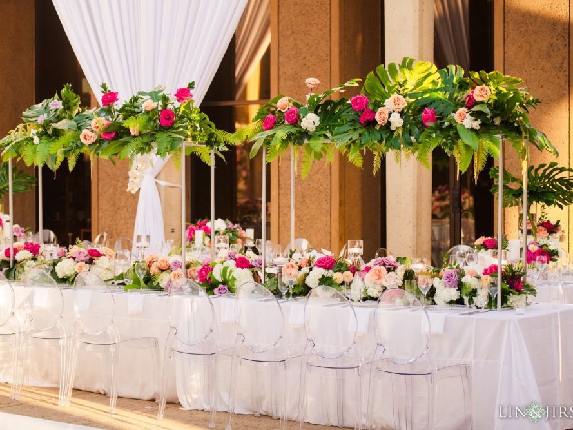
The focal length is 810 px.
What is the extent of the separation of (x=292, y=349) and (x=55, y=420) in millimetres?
1424

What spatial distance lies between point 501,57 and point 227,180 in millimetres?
3713

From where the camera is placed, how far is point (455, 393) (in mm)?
4190

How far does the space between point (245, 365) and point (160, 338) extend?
64 cm

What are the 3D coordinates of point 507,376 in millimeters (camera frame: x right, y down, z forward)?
(1106, 806, 4065)

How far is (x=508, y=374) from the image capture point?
4061 mm

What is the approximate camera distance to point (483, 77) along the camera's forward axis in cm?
447

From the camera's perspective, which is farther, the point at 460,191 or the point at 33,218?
the point at 33,218

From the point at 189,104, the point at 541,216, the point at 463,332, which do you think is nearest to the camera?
the point at 463,332

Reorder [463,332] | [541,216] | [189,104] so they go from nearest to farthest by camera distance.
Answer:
[463,332]
[189,104]
[541,216]

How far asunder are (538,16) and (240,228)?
374 cm

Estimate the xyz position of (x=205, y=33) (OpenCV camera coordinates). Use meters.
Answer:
(-0.86, -1.94, 8.60)

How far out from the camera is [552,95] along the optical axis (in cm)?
823

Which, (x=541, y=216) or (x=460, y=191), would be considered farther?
(x=460, y=191)

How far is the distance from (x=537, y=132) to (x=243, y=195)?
602 cm

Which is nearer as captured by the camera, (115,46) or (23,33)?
(115,46)

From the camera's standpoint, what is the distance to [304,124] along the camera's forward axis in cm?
500

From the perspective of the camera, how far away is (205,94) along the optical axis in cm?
927

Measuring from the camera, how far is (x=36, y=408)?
4.99 metres

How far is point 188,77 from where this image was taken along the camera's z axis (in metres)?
8.63

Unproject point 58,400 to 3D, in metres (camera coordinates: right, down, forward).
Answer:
(-1.46, 1.18, 5.15)

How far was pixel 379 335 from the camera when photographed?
4.27 metres

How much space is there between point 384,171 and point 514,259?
178 inches
